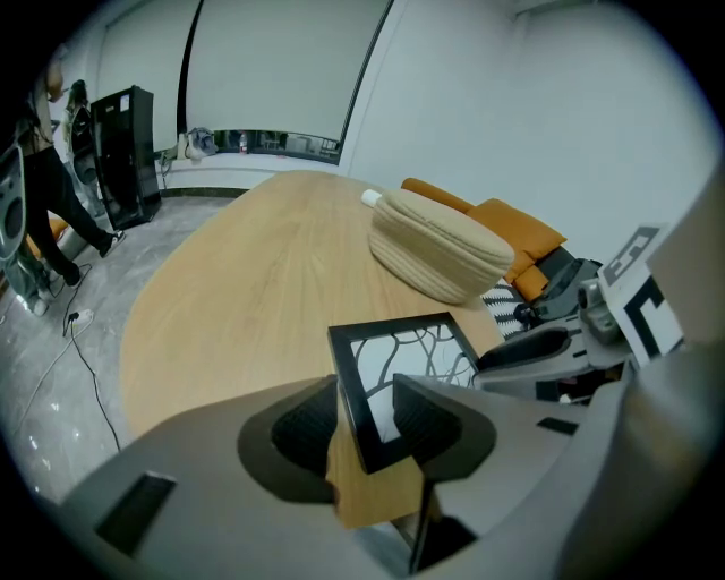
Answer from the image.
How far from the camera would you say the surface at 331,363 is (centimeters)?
13.3 centimeters
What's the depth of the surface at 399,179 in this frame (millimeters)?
1321 millimeters
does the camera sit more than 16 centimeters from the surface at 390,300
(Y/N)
Y
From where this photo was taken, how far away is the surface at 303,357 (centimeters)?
13.0 centimeters
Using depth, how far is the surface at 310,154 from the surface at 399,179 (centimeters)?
89.4 centimeters
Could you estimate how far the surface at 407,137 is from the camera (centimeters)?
107.7 centimeters
